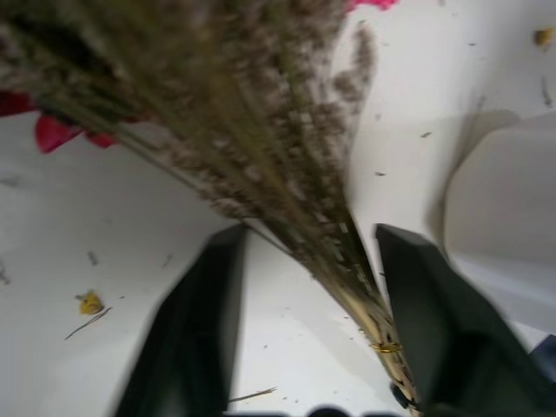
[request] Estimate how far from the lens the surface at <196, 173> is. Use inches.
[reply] 3.5 inches
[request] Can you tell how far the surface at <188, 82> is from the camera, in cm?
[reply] 8.2 centimeters
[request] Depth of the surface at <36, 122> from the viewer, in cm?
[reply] 8.4 centimeters
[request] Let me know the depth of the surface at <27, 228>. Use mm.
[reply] 93 millimeters
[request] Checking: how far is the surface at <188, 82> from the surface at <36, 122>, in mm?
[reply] 39 millimeters
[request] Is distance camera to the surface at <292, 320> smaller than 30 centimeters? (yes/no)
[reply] yes
